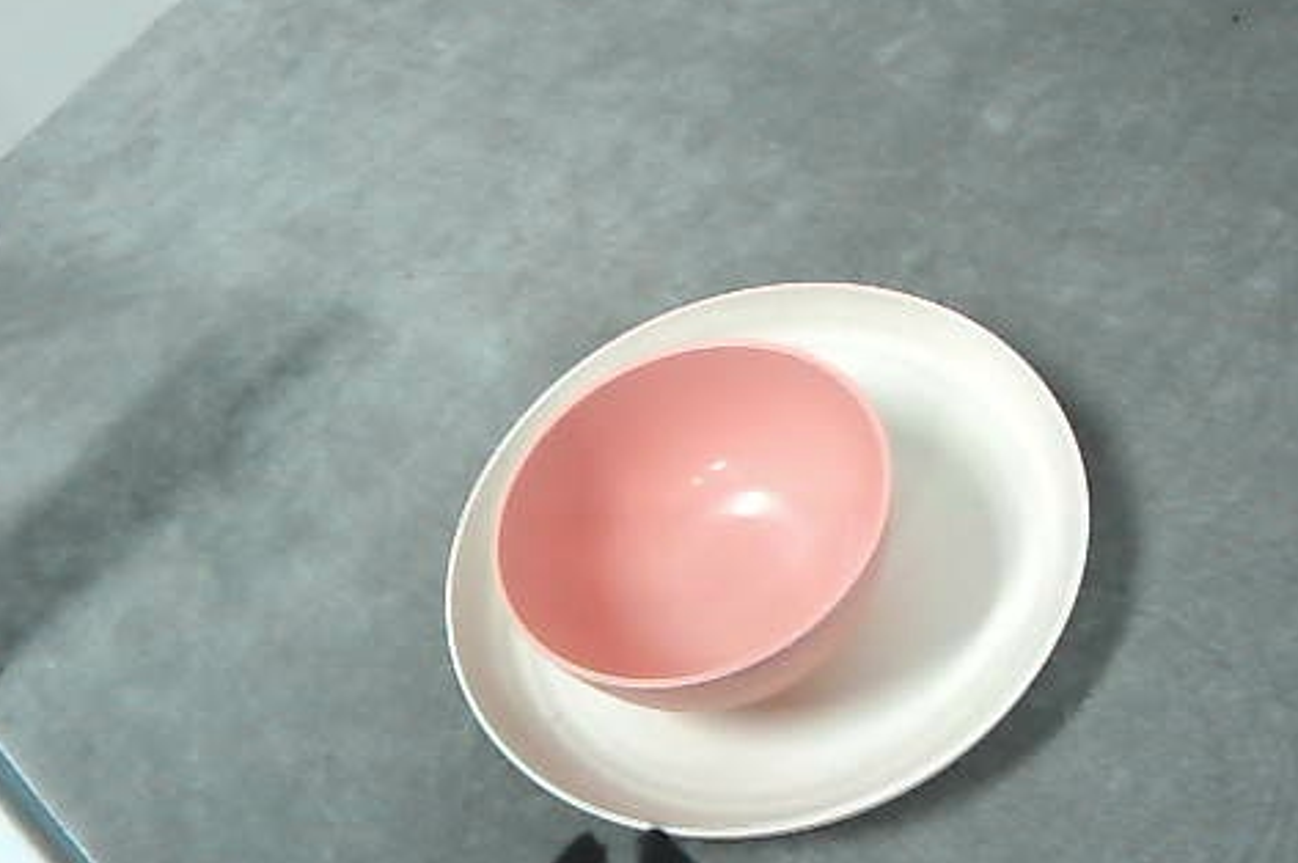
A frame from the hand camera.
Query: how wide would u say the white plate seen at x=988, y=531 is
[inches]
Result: 8.0 in
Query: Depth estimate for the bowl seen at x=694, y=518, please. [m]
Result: 0.408 m
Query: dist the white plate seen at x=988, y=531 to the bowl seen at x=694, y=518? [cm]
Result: 9.3 cm
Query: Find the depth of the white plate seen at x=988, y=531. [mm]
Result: 375 mm
